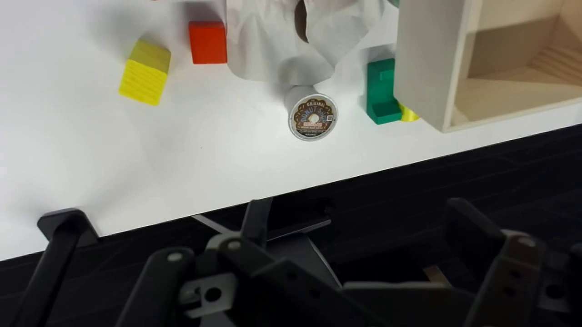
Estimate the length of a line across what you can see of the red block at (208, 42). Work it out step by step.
Real size ≈ 2.8 cm
Edges: (189, 43), (226, 42)
Apparent size = √((226 - 189)² + (43 - 42)²) = 37 px
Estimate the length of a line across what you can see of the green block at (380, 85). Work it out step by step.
Real size ≈ 6.5 cm
Edges: (377, 61), (385, 123)
Apparent size = √((385 - 377)² + (123 - 61)²) = 63 px
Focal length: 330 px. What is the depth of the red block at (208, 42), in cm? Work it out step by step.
Distance from the camera = focal length × real size / apparent size = 330 × 2.8 / 37 = 25.0 cm
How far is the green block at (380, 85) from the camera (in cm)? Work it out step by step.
Distance from the camera = focal length × real size / apparent size = 330 × 6.5 / 63 = 34.0 cm
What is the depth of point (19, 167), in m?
0.314
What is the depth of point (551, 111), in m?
0.443
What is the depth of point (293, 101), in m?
0.311
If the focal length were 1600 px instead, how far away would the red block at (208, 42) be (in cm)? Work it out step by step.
Distance from the camera = focal length × real size / apparent size = 1600 × 2.8 / 37 = 121.1 cm
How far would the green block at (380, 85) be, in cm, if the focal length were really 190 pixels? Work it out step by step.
Distance from the camera = focal length × real size / apparent size = 190 × 6.5 / 63 = 19.6 cm
